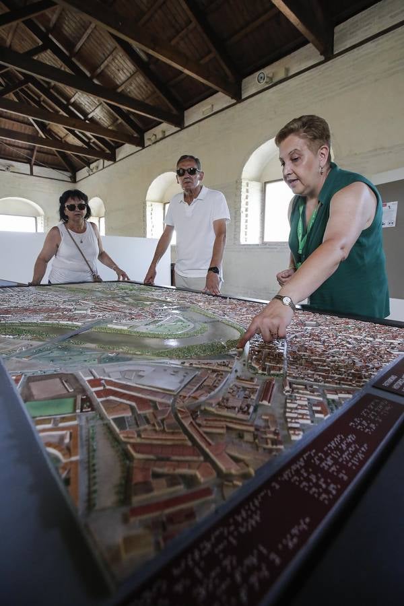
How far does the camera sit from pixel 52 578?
0.27 metres

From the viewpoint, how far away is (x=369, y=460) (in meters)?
0.43

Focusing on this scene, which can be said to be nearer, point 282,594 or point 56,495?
point 282,594

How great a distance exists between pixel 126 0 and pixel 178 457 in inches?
295

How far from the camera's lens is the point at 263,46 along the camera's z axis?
5.11 metres

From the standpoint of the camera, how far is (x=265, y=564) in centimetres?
28

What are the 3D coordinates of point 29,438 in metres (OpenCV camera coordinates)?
(-0.25, 0.20, 0.47)

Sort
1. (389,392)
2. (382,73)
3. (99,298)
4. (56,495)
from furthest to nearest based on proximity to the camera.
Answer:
1. (382,73)
2. (99,298)
3. (389,392)
4. (56,495)

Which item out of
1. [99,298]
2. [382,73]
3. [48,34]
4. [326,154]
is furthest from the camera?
[48,34]

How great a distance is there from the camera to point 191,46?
564 centimetres

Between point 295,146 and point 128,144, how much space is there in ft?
29.7

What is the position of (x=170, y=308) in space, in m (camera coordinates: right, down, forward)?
(-0.15, 0.02, 1.58)

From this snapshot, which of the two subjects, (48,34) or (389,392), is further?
(48,34)

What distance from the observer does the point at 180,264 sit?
277 cm

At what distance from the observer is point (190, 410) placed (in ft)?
1.83

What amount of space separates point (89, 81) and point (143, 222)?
346cm

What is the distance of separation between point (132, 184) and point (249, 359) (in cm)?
945

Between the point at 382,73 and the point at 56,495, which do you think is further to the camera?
the point at 382,73

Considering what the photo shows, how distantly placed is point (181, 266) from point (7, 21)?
5.57 metres

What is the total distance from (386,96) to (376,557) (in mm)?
5044

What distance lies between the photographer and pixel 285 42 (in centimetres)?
487

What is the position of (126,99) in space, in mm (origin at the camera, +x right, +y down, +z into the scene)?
(-1569, -4257, 6746)

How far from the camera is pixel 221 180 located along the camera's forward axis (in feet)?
21.0
